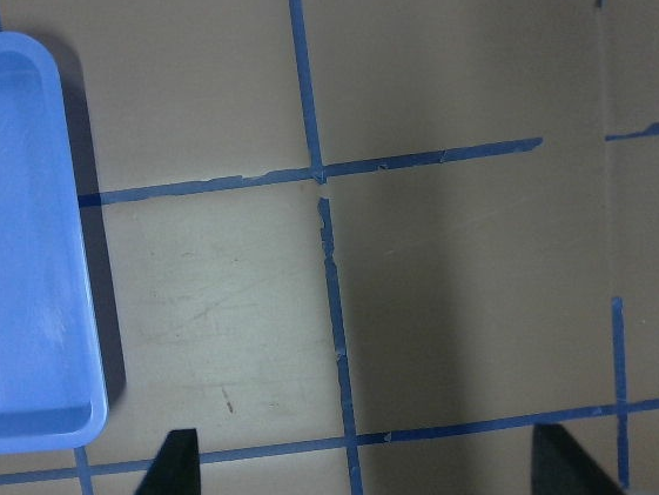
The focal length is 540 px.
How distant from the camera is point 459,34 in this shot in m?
0.43

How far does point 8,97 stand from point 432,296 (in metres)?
0.38

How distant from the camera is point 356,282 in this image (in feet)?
1.52

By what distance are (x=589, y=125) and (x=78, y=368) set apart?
0.47 m

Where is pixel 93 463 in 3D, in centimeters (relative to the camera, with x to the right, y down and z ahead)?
(-21.1, 19.3, 48.4)

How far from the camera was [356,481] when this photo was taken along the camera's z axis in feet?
1.61

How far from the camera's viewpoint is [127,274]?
456mm

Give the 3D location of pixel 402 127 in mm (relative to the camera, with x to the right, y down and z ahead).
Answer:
(59, -97, 441)

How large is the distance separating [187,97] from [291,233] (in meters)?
0.14

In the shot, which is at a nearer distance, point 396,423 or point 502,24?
point 502,24

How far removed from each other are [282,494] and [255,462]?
0.129 ft

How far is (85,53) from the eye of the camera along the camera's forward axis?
42.6cm

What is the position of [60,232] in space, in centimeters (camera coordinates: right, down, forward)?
(-22.2, -1.3, 44.5)

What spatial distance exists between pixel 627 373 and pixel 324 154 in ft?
1.07

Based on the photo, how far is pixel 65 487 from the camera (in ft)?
1.60

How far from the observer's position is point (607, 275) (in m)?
0.47

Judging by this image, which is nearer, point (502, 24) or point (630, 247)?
point (502, 24)

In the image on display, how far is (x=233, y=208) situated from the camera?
44.9 cm

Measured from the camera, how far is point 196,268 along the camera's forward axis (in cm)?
45.7

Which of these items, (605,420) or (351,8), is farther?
(605,420)

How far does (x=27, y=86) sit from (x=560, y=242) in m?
0.45
